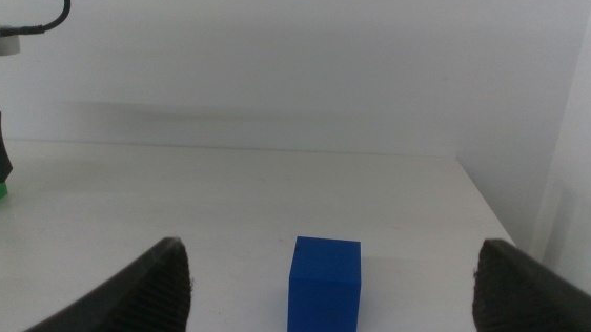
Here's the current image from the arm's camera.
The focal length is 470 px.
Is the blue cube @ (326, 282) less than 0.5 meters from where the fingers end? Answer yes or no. Yes
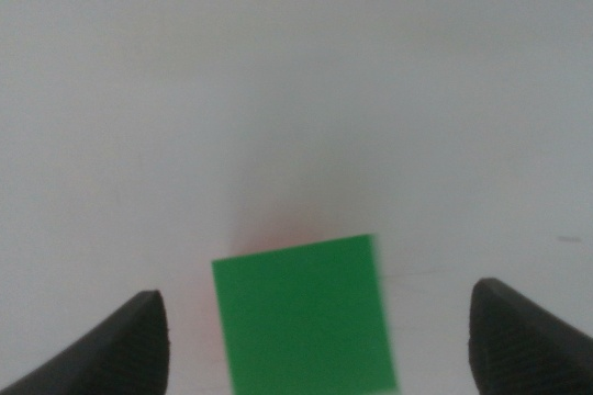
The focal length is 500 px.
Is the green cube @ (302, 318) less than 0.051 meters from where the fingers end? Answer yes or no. Yes
